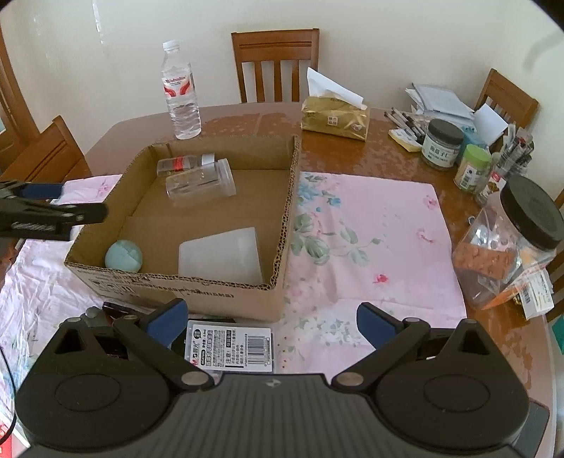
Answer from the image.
Depth to the surface at (228, 90), please.
1143mm
Compare the depth of the surface at (142, 89) and the surface at (333, 318). Which is farther?
the surface at (142, 89)
Estimate how far the surface at (148, 357) lies from the surface at (155, 145) in the physical scene.
404mm
Depth check: is the surface at (405, 221) in front of the surface at (264, 344) from the camera's point of view?
no
